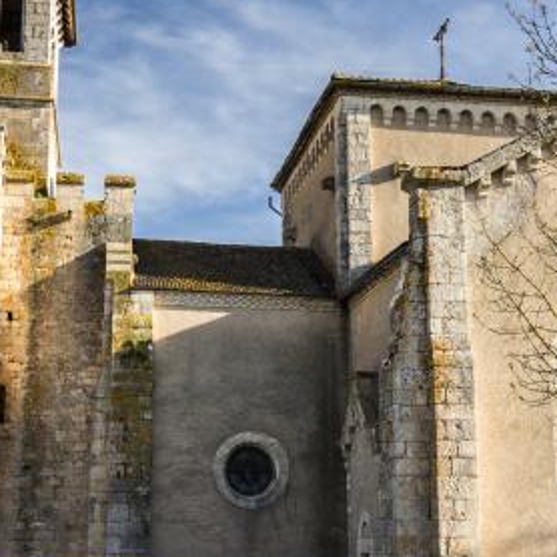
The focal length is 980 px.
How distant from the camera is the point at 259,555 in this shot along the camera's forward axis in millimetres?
21930

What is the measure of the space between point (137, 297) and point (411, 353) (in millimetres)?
7712

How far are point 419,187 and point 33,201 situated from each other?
1023 centimetres

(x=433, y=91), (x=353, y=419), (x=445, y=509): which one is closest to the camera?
(x=445, y=509)

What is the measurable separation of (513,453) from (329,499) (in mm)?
6127

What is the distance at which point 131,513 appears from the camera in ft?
69.4

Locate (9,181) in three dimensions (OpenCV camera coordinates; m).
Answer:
(-6.65, -2.39, 24.19)

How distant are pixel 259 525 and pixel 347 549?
2056 mm

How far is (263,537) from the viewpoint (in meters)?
22.1

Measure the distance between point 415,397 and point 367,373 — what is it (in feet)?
9.63

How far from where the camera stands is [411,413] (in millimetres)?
17637

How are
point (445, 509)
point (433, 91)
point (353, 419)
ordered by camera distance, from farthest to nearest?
1. point (433, 91)
2. point (353, 419)
3. point (445, 509)

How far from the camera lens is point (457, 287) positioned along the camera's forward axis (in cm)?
1838

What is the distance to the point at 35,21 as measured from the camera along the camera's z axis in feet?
87.3

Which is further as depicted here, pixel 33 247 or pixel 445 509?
pixel 33 247

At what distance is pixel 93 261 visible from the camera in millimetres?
23893

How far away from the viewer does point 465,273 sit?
18.6m

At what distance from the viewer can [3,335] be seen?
23210mm

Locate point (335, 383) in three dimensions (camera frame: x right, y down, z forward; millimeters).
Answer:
(1387, 2579, 24015)

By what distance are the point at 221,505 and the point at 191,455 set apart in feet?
4.36

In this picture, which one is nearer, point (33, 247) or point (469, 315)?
point (469, 315)

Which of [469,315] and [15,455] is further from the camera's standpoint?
[15,455]

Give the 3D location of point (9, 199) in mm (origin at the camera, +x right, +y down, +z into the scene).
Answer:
(-6618, -1933, 24063)
